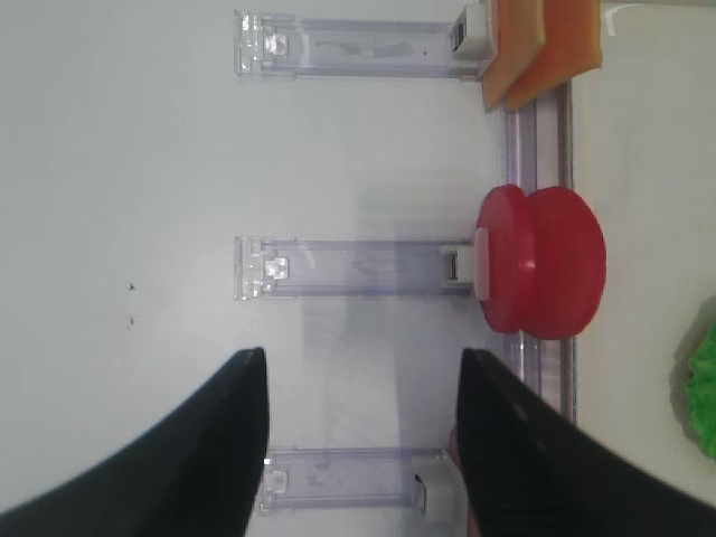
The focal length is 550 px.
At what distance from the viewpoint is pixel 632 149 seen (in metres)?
0.354

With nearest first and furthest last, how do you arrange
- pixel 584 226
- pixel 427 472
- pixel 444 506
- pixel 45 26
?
pixel 584 226 < pixel 444 506 < pixel 427 472 < pixel 45 26

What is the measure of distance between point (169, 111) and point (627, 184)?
0.292 m

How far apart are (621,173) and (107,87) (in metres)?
0.326

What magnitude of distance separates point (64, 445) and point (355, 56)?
0.293 metres

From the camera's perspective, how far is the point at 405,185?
345mm

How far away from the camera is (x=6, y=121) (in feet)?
1.092

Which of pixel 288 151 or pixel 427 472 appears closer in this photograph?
pixel 427 472

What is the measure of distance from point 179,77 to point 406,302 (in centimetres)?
19.8

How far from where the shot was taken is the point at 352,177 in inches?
13.53

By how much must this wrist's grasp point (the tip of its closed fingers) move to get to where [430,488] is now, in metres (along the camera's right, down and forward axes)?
(0.037, 0.103, 0.174)

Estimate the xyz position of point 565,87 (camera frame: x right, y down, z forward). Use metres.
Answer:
(0.129, -0.097, 0.345)

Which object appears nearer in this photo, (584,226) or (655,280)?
(584,226)

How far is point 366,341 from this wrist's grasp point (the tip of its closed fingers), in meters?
0.220

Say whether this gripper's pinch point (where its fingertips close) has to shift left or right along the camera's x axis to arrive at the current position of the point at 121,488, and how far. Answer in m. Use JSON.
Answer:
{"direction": "left", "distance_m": 0.030}

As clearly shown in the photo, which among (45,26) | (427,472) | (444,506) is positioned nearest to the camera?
(444,506)

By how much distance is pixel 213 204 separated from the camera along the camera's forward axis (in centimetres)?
33.7

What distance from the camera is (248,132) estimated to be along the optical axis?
13.45 inches

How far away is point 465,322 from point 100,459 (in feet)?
0.762

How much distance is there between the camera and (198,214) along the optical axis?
33.6cm

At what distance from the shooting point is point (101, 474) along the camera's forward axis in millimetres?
71

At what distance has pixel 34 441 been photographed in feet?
1.057

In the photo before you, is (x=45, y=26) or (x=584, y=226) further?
(x=45, y=26)

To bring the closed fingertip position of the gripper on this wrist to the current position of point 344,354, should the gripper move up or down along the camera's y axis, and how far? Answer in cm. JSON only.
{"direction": "down", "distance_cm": 4.0}

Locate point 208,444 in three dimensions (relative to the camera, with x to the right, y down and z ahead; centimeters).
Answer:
(-2.2, 2.9, 8.0)

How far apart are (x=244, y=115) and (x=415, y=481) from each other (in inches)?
9.55

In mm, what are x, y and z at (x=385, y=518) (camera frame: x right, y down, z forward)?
(16, 166, 332)
